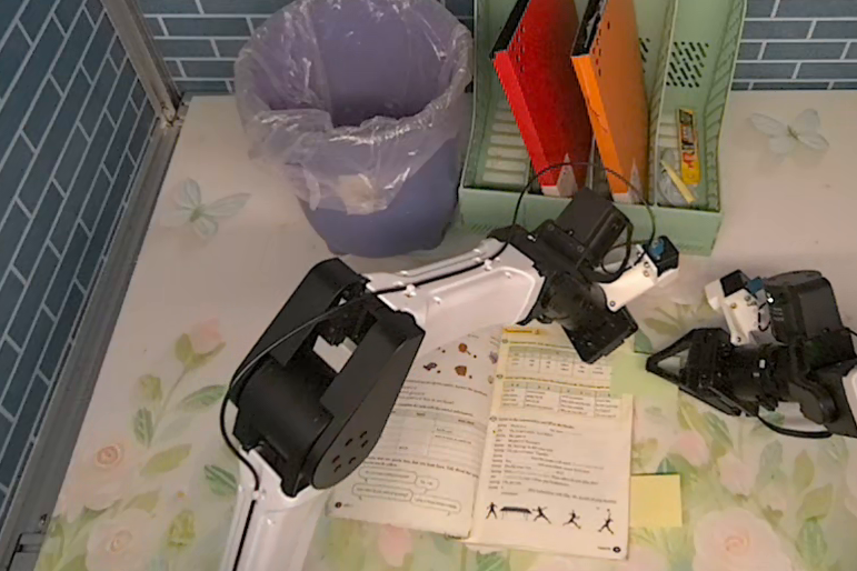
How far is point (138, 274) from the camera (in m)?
1.042
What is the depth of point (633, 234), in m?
0.827
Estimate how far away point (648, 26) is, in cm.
110.3
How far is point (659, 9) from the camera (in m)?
1.055
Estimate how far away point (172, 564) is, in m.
0.820
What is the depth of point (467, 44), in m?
0.907
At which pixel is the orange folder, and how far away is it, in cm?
(606, 51), 87.9 cm
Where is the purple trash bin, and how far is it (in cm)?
(354, 97), 104.0 cm
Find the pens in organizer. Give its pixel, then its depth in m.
(689, 172), 1.129 m
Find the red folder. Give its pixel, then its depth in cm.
(541, 63), 87.3 cm
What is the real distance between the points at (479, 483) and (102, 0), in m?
0.793
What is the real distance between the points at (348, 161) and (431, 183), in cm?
9.7
